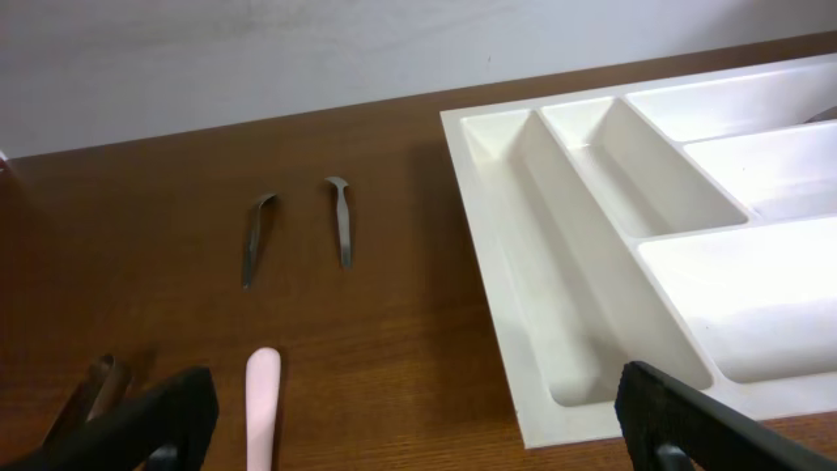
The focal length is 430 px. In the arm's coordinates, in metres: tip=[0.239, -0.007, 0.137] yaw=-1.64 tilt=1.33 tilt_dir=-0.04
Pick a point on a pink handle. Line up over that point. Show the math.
Pink handle: at (263, 364)
Where the gripper would land: below the image
Error right in the image ≈ -0.117 m
Error up in the image ≈ 0.104 m
Image right, in the arm's axes = (cos(yaw), sin(yaw)) = (cos(-1.64), sin(-1.64)) = (-0.069, -0.998)
Image up, in the arm's axes = (-sin(yaw), cos(yaw)) = (0.998, -0.069)
Move = error right × image right + error up × image up = -0.117 × (-0.069, -0.998) + 0.104 × (0.998, -0.069) = (0.112, 0.110) m
Target = tip + move = (0.239, -0.007) + (0.112, 0.110) = (0.351, 0.103) m
Distance to move = √(0.112² + 0.110²) = 0.157 m
Lined up to begin with (within 0.02 m)? 0.157 ≥ 0.02, so no
